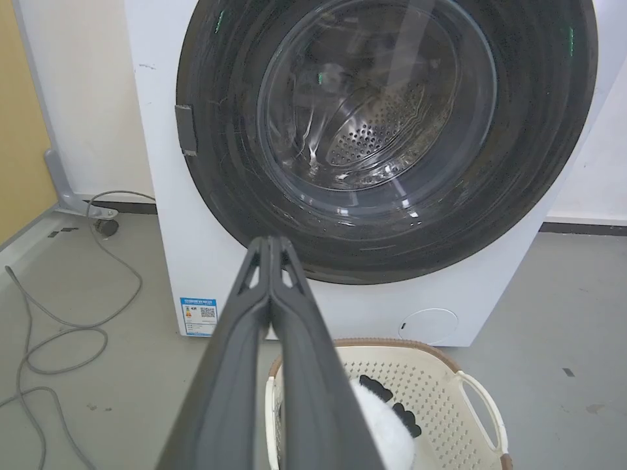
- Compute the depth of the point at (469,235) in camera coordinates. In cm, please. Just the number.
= 50.2
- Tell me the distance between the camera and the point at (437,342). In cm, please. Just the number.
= 70.1
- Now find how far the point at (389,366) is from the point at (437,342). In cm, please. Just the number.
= 18.0
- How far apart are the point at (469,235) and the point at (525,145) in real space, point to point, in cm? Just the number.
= 14.2
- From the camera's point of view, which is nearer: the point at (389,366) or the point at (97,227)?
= point at (389,366)
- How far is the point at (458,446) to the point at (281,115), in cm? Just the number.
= 55.0
